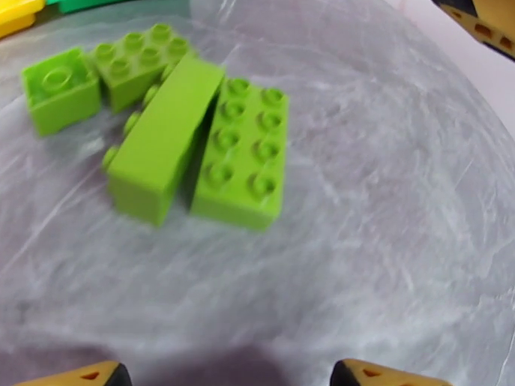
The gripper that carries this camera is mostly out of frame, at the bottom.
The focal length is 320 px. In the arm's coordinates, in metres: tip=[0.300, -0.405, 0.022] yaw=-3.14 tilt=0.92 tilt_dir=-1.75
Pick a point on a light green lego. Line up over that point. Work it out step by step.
Light green lego: pixel (240, 184)
Going straight down, the gripper lands at: (227, 373)
Offset right in the picture ≈ -0.001 m
Offset up in the picture ≈ 0.066 m
Picture right, in the arm's axes = (cos(yaw), sin(yaw)) = (cos(-3.14), sin(-3.14)) = (-1.000, -0.002)
Picture up, in the arm's axes = (-sin(yaw), cos(yaw)) = (0.002, -1.000)
Move = offset right · picture right + offset up · picture up = -0.001 · (-1.000, -0.002) + 0.066 · (0.002, -1.000) = (0.001, -0.066) m
Target = tip + move = (0.300, -0.405) + (0.001, -0.066) = (0.301, -0.471) m
Distance to move = √(0.001² + (-0.066)²) = 0.066 m
Lined up to begin with (within 0.02 m)? 0.066 ≥ 0.02, so no
